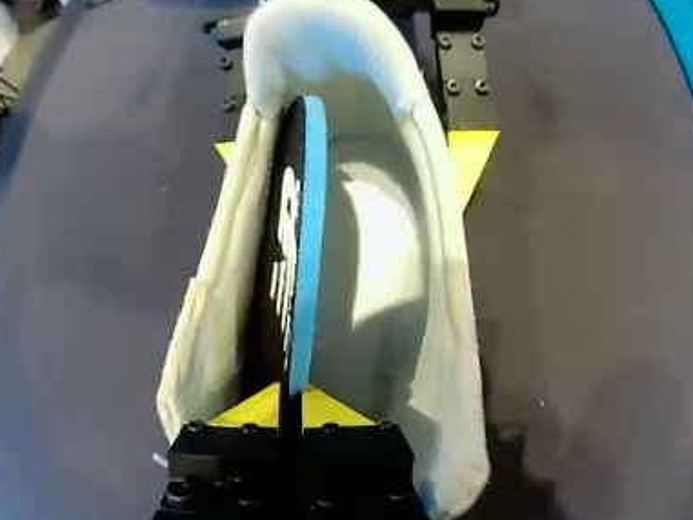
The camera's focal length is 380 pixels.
**Work out how far the insole seen at x=295, y=255 is from the surface at x=526, y=202. (in cm) Reply in plain English.**
Estimated: 13.4 centimeters.

**How much distance separates the camera from the insole seen at x=295, y=255 in cm? Reply in plain English.**
The camera is 10.3 centimeters from the insole seen at x=295, y=255.

**camera to the surface at x=451, y=115 distance pls
(in cm) Reply in plain English.**
13.5 centimeters from the camera.

**How far does the camera sit from the surface at x=457, y=50 in cm? Reply in plain English.**
It's roughly 13.5 centimeters from the lens.

**Is the surface at x=526, y=202 nearer the camera than the surface at x=468, y=68 is? True or false?**
false

